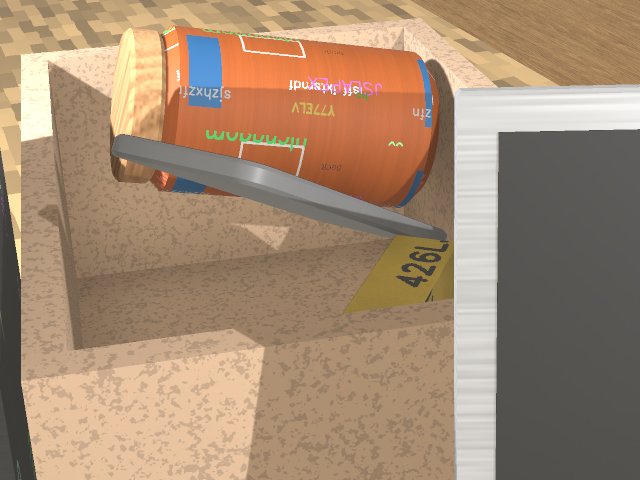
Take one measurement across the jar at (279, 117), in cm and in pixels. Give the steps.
Actual size ~ 14.6 cm
Endpoints: (111, 103), (438, 131)
Size in pixels = sqrt((438 - 111)**2 + (131 - 103)**2) = 328 px
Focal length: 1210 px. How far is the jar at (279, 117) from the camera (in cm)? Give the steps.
Distance = focal length * actual size / size in pixels = 1210 * 14.6 / 328 = 53.9 cm
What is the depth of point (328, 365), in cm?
33.7
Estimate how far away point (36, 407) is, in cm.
32.2
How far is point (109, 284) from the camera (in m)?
0.617
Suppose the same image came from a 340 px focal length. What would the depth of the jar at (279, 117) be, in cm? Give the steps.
Distance = focal length * actual size / size in pixels = 340 * 14.6 / 328 = 15.1 cm
